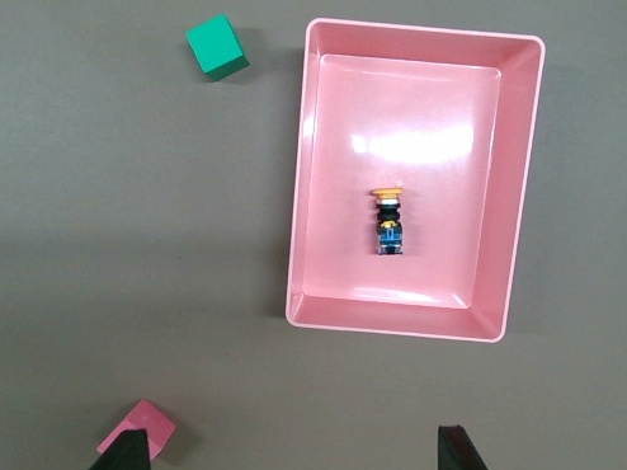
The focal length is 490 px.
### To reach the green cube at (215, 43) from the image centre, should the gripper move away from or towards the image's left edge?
towards

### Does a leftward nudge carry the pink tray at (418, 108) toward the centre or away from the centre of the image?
toward the centre

